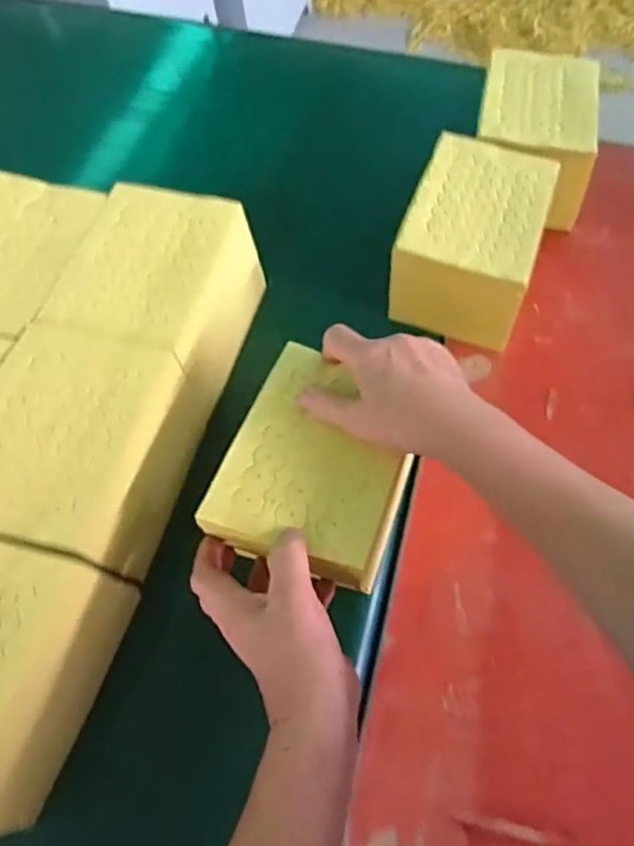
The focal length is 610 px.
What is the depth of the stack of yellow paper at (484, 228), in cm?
60.7
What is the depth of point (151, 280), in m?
0.50
